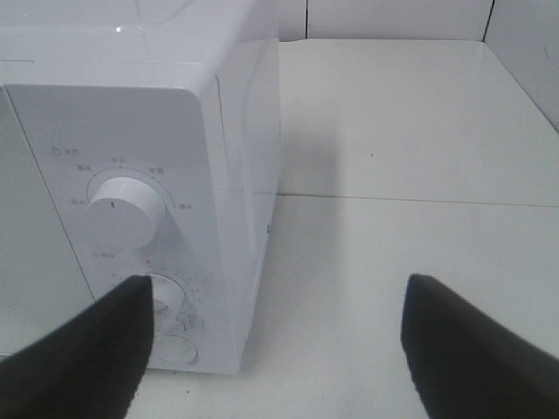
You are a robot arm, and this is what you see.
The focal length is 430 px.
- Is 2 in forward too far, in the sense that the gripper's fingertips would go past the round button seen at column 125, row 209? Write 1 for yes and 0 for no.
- 0
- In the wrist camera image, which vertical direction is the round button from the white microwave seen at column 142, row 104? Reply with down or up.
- Down.
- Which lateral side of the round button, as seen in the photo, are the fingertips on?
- Right.
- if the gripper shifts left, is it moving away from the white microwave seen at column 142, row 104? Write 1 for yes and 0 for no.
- 0
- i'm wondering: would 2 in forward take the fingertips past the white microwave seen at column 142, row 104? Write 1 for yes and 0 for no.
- 0
